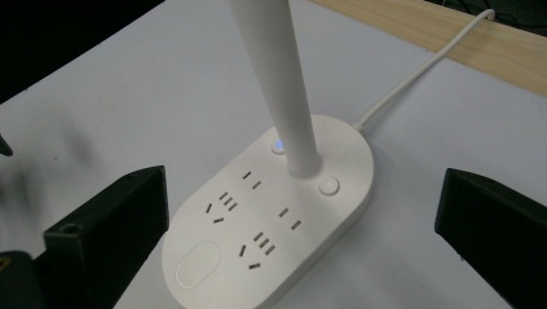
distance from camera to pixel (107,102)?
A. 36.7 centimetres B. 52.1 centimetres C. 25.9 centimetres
A. 36.7 centimetres
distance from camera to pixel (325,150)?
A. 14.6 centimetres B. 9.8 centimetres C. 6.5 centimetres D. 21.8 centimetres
D. 21.8 centimetres
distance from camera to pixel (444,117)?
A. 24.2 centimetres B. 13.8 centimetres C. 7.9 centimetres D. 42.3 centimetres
A. 24.2 centimetres
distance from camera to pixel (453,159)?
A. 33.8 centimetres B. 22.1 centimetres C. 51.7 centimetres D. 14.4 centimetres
B. 22.1 centimetres
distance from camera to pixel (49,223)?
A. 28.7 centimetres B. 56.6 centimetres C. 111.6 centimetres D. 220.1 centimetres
A. 28.7 centimetres
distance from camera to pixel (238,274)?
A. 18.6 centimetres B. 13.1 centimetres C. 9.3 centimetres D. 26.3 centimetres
A. 18.6 centimetres
